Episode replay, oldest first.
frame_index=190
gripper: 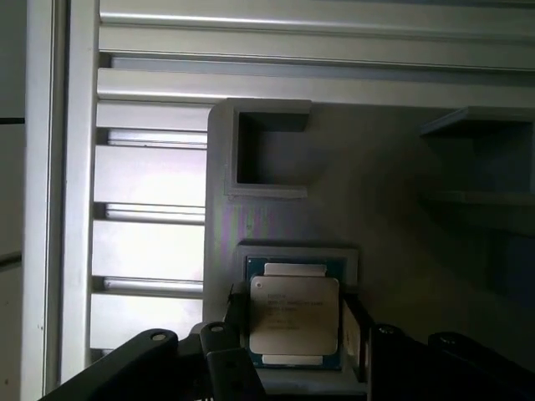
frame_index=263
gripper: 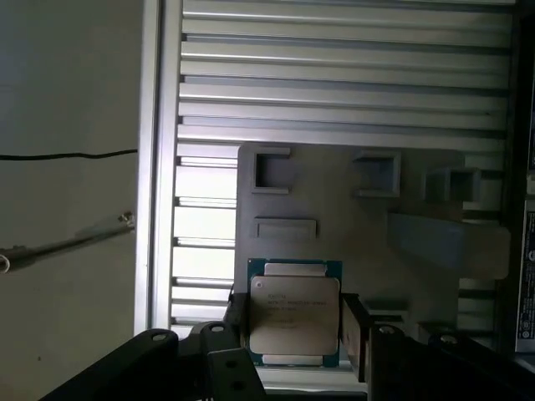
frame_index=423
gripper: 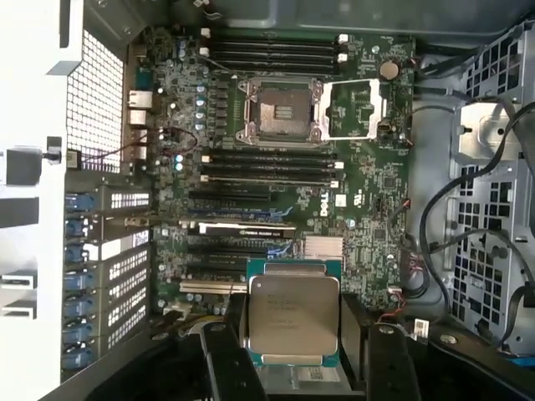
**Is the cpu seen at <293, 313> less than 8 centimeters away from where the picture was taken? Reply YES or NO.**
NO

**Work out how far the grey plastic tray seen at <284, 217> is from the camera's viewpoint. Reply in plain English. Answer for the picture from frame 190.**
The photo places the grey plastic tray seen at <284, 217> at a depth of 16.7 centimeters.

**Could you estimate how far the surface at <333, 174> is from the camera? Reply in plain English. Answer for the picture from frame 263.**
Relative to the camera, the surface at <333, 174> sits at a depth of 31.5 centimeters.

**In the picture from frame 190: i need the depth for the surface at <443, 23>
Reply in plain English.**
The photo places the surface at <443, 23> at a depth of 17.0 centimeters.

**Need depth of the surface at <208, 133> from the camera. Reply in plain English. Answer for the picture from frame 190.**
The photo places the surface at <208, 133> at a depth of 16.9 centimeters.

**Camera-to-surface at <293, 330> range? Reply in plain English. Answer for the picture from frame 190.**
The surface at <293, 330> is at a depth of 15.6 centimeters.

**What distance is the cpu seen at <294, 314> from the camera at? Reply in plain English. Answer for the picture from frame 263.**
Seen from the camera, the cpu seen at <294, 314> lies at a depth of 15.6 centimeters.

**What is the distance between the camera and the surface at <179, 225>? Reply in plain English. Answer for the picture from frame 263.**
The surface at <179, 225> appears at a camera distance of 32.5 centimeters.

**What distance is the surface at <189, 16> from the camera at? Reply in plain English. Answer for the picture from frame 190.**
Measured from the camera, the surface at <189, 16> is 17.1 centimeters away.

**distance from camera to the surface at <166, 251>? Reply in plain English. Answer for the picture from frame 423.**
From the lens, the surface at <166, 251> is about 37.5 centimeters away.

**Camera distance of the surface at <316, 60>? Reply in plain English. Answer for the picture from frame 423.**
The surface at <316, 60> appears at a camera distance of 36.3 centimeters.

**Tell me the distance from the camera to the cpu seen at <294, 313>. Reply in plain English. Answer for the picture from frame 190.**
Relative to the camera, the cpu seen at <294, 313> sits at a depth of 15.6 centimeters.

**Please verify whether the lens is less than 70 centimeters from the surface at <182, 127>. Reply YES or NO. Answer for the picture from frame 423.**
YES

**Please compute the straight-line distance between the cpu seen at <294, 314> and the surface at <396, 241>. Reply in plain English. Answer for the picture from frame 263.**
Measured point to point, the cpu seen at <294, 314> and the surface at <396, 241> are 16.7 centimeters apart.

